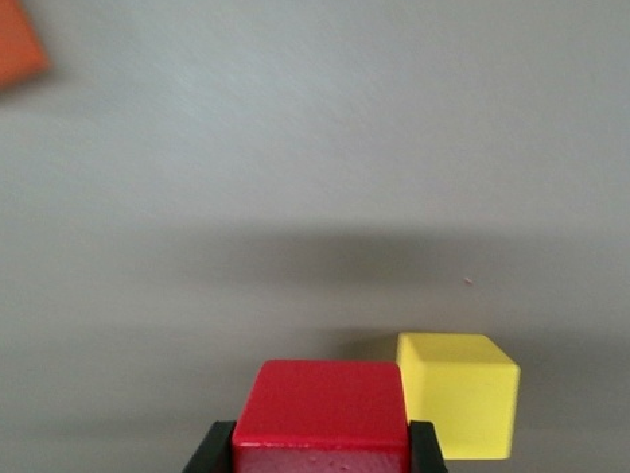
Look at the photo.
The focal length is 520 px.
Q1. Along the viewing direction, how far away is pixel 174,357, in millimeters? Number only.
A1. 289

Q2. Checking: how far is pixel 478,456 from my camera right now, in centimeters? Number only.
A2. 24.2

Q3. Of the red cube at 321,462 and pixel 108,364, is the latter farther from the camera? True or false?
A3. true

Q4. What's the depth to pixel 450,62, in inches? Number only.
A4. 10.6

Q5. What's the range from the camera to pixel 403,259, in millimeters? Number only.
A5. 284

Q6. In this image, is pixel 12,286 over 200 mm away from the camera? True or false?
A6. true

